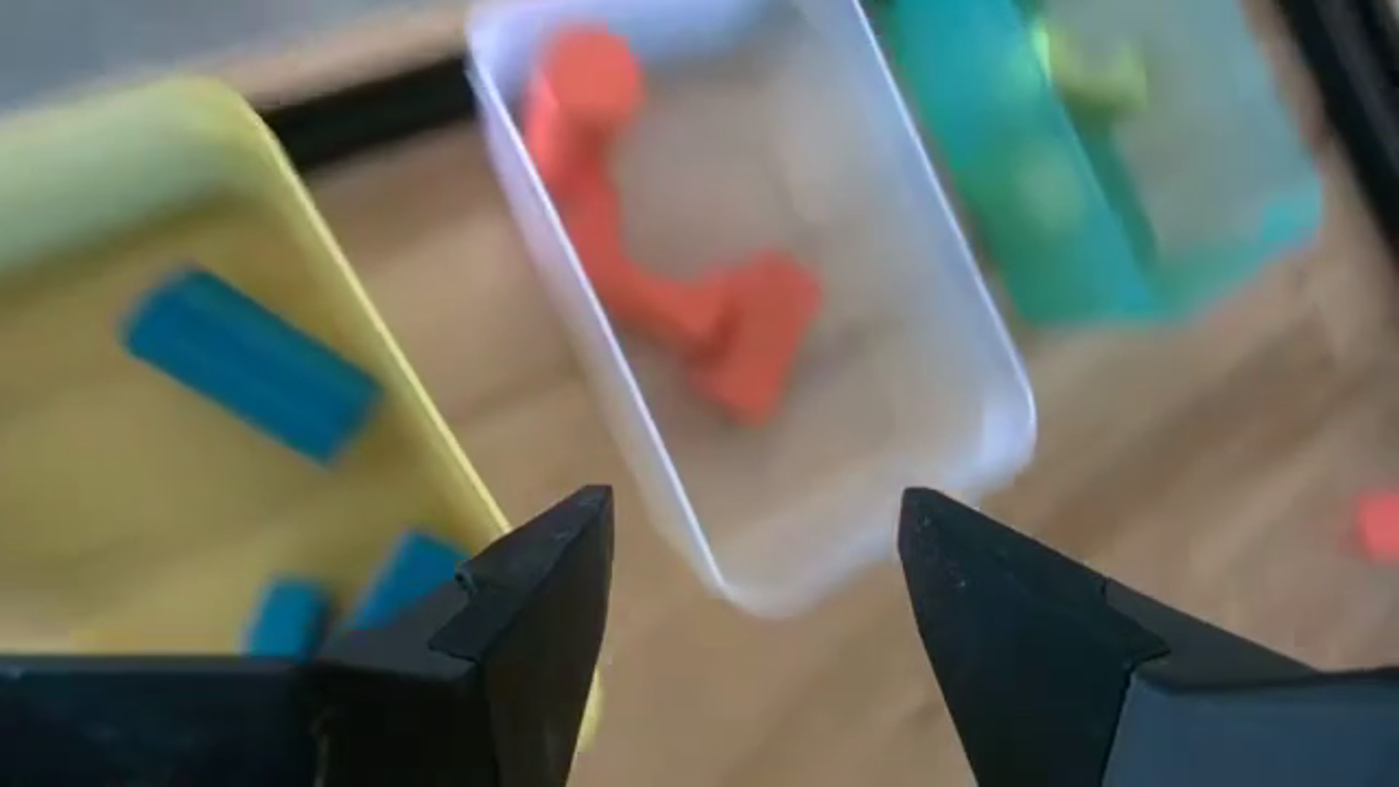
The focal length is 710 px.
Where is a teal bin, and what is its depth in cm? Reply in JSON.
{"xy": [1139, 193], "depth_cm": 35.3}
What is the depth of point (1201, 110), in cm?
32.3
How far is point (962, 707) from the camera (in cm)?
8.8
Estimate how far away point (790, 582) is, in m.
0.268
